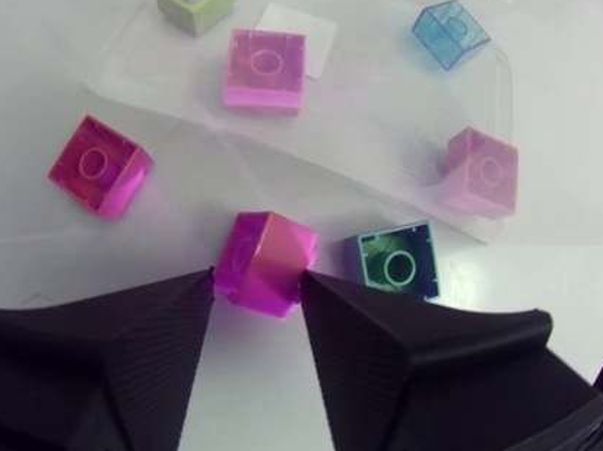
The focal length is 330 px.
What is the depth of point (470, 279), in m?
0.134
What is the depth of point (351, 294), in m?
0.074
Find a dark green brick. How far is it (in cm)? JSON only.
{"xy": [400, 261], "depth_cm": 11.8}
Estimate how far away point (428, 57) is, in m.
0.160
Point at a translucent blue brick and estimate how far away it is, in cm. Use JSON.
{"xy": [448, 32], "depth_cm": 13.5}
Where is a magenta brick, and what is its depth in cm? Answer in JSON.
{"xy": [266, 257], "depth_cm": 10.9}
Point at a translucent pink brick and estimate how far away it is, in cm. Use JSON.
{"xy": [263, 69], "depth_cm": 12.9}
